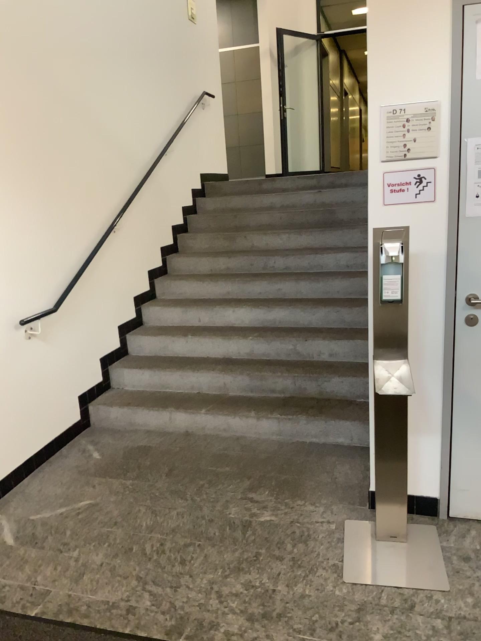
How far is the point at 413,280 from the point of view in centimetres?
219

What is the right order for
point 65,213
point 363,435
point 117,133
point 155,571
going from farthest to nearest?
point 117,133 → point 65,213 → point 363,435 → point 155,571

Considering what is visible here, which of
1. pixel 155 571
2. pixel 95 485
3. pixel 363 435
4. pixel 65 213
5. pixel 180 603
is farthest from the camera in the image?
pixel 65 213

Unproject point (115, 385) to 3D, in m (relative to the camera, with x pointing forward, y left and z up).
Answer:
(3.80, 0.88, -0.51)

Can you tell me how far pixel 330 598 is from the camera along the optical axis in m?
2.01

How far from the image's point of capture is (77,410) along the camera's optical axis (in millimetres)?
3520

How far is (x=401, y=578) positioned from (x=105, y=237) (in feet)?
9.32

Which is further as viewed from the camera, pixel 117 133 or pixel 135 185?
pixel 135 185

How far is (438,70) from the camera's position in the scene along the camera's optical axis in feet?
6.61

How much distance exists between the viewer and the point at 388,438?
224 centimetres

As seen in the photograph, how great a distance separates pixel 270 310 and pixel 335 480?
5.34 ft

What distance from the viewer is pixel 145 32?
4.51 metres

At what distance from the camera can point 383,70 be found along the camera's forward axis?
207cm

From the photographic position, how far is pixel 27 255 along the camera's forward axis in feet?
9.95

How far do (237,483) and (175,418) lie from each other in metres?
0.83

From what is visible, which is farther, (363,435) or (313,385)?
(313,385)

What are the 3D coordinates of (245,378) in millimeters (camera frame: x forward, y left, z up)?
(3658, -41, -442)

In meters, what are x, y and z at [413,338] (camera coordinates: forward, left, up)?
(2.18, -0.71, -0.10)

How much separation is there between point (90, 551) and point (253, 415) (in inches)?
53.6

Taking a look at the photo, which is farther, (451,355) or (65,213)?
(65,213)

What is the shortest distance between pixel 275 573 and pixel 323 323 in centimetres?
205

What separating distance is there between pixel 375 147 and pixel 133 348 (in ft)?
8.46

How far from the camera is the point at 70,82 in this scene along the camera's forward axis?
11.2 ft
